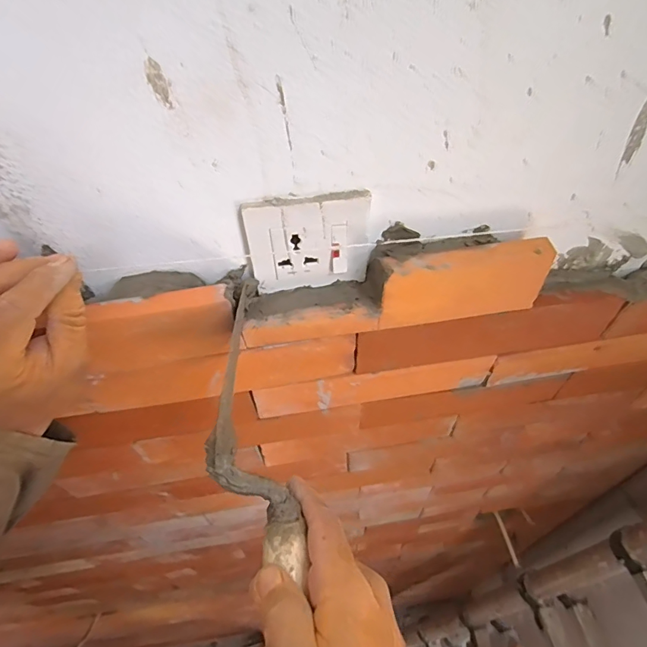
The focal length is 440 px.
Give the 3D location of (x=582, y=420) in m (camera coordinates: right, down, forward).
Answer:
(0.341, 0.127, 0.577)

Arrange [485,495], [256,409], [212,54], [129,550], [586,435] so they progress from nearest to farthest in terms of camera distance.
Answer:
[212,54] → [256,409] → [586,435] → [129,550] → [485,495]

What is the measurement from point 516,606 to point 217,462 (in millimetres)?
1058

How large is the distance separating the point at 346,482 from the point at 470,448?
0.597 ft

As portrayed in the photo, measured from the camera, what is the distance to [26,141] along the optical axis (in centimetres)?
23.9

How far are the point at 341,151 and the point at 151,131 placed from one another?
0.108 m

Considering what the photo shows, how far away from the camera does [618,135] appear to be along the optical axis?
0.282 m

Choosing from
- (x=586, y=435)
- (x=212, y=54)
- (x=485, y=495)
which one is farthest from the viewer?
(x=485, y=495)

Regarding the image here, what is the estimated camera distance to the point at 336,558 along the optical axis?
8.98 inches

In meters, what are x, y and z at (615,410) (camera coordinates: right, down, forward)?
(0.374, 0.111, 0.560)

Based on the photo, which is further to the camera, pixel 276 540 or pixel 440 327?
pixel 440 327

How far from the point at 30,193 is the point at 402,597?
6.613ft

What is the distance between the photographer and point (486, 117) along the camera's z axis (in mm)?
261

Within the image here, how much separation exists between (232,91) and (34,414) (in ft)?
0.777

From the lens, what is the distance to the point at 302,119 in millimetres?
248

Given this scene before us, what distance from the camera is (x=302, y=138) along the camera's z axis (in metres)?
0.256

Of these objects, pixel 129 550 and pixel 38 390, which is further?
pixel 129 550

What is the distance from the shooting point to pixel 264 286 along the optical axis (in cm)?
33.9

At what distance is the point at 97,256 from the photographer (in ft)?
1.007

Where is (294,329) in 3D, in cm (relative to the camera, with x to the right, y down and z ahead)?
(-2.2, 0.4, 33.5)

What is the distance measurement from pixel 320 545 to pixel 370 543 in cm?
83.7

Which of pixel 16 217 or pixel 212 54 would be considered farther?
pixel 16 217

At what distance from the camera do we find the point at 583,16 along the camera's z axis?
22.5 centimetres
